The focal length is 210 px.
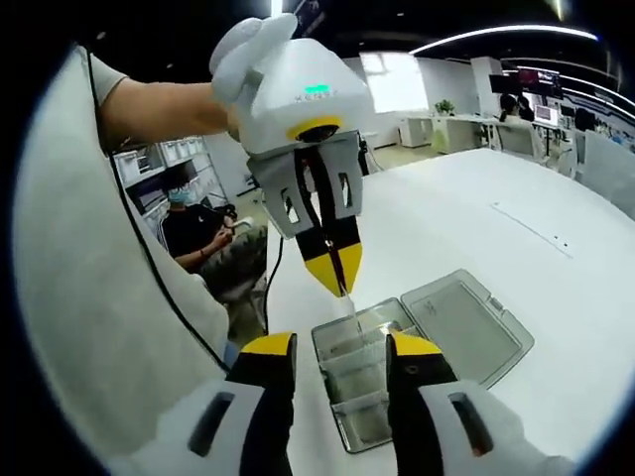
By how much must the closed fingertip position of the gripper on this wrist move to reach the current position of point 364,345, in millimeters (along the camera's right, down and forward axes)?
(30, 83, 125)

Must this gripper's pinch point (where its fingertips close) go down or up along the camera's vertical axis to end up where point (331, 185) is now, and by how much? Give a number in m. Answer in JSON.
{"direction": "up", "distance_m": 0.096}

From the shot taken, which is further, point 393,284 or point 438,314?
point 393,284

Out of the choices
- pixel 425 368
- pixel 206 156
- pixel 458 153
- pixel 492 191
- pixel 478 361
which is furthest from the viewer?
pixel 206 156

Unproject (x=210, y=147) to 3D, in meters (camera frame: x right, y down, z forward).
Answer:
(-2.421, -1.868, 3.332)

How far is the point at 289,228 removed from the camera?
0.151 m

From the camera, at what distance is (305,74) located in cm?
6.8

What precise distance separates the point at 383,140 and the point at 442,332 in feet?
16.137

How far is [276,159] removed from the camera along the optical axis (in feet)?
0.436

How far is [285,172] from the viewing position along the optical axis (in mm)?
138

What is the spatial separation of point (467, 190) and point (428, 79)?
5.165m

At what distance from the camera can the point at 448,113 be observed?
326.7 cm

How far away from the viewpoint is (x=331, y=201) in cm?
15.7

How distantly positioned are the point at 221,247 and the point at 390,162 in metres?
3.284

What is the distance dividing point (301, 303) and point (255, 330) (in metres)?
1.111

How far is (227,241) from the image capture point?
106.5 centimetres

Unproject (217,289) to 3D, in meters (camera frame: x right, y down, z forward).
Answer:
(-0.617, 0.255, 0.981)

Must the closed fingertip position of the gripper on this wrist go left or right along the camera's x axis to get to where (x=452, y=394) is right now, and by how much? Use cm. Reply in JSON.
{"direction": "right", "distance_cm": 3.1}

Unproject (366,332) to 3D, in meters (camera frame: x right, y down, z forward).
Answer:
(0.046, 0.126, 0.268)

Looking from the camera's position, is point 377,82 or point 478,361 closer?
point 478,361

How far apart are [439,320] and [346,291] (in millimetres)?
146

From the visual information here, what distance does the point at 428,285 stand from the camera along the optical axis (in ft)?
0.868

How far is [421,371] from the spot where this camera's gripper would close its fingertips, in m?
0.063

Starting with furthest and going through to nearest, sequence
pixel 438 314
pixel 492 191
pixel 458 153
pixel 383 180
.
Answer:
pixel 458 153
pixel 383 180
pixel 492 191
pixel 438 314

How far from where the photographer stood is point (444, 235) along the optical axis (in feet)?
1.289

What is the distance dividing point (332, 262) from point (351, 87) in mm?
126

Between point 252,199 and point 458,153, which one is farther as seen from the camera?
point 252,199
